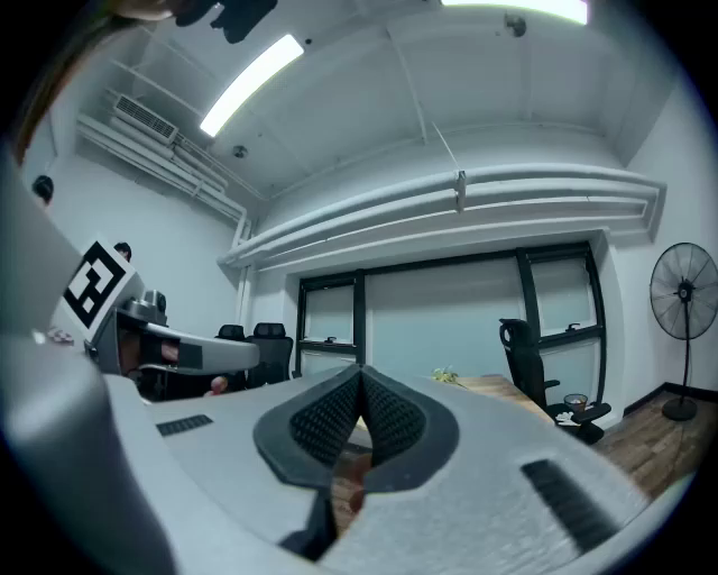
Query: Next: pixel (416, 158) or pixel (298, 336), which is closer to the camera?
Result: Pixel (416, 158) is closest.
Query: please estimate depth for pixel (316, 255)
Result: Pixel (316, 255) sits about 1.95 metres away.
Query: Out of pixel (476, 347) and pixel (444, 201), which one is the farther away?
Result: Pixel (476, 347) lies farther out.
